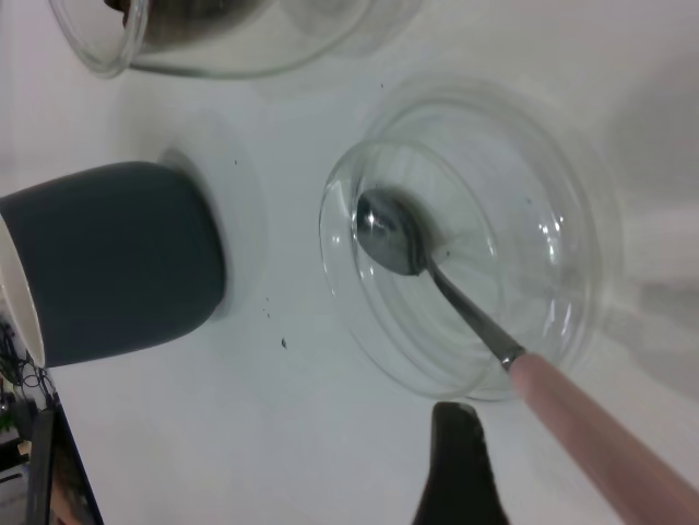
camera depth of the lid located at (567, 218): 161 mm
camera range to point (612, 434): 123 mm
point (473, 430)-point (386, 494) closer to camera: point (473, 430)
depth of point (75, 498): 1348 mm
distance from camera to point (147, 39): 155 mm
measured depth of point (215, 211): 322 mm
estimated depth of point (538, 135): 161 mm
